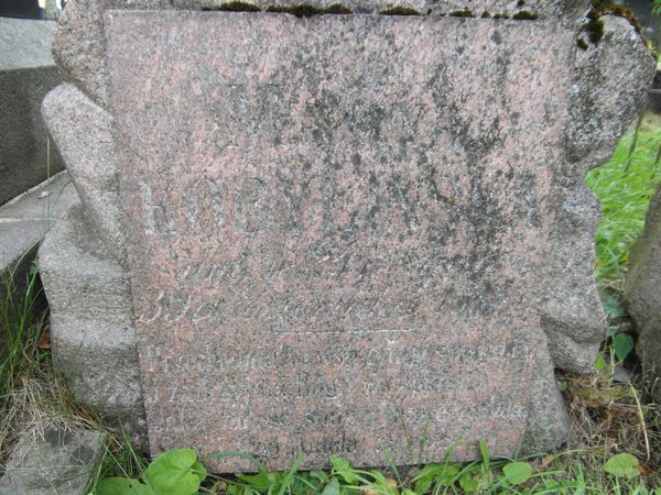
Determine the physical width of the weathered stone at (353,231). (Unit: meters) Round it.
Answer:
0.52
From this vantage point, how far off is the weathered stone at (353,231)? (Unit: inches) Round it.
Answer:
31
